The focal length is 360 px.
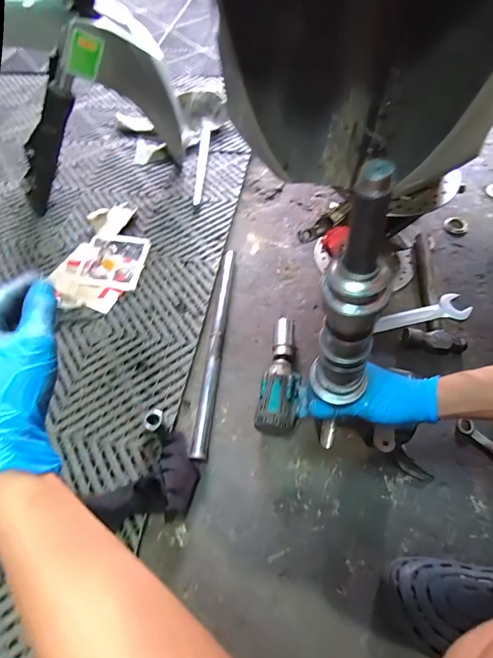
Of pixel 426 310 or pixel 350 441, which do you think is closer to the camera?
pixel 350 441

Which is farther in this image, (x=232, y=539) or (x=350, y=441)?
(x=350, y=441)

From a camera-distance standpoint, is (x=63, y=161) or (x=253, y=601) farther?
(x=63, y=161)

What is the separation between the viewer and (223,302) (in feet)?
2.40

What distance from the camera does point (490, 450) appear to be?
0.56m

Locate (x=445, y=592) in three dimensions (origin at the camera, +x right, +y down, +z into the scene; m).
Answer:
(0.247, 0.327, 0.443)

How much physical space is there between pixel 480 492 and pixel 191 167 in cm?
96.1

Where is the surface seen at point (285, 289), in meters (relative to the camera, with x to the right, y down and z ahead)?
(0.083, -0.085, 0.759)

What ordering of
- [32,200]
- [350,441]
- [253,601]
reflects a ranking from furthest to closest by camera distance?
1. [32,200]
2. [350,441]
3. [253,601]

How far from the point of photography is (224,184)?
93.3cm

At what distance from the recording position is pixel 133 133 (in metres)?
1.05

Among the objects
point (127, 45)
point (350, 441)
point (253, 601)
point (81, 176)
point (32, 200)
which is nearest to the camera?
point (253, 601)

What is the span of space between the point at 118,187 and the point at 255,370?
2.092 feet

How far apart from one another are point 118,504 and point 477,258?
835 millimetres

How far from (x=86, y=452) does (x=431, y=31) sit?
2.519 ft

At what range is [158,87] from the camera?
770mm

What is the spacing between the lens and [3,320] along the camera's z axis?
27.4 centimetres

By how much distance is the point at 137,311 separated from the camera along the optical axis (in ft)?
2.40

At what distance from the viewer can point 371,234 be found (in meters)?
0.22

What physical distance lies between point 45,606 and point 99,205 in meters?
0.90

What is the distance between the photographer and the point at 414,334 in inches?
25.42

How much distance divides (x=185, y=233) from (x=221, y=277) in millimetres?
163

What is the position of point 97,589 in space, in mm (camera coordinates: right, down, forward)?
(-80, 140, 192)
